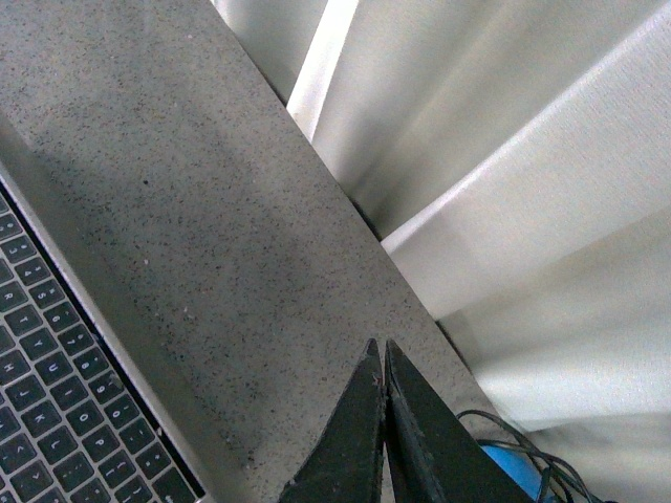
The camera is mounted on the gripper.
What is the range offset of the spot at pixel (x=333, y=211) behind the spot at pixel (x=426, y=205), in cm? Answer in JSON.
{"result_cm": 5.8}
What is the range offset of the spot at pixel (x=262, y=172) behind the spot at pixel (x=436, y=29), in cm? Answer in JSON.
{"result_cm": 11.4}
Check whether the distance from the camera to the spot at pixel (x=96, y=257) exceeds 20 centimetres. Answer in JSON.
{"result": true}
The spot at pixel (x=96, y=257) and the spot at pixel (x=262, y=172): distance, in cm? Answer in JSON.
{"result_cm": 15.9}
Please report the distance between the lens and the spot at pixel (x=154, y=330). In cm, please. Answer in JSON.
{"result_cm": 30.4}
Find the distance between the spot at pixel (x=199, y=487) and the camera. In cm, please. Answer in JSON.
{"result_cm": 27.0}
